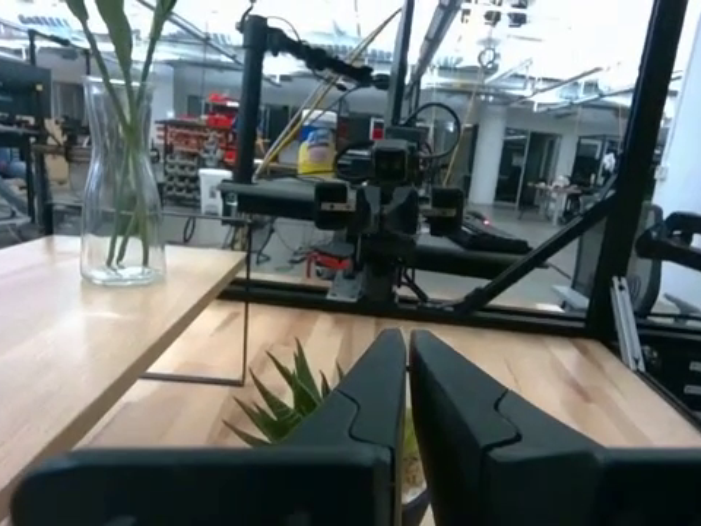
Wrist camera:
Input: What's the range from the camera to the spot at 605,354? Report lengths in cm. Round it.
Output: 61 cm
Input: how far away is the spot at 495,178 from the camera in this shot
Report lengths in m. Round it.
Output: 3.67 m
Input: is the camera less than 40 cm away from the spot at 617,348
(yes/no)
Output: no
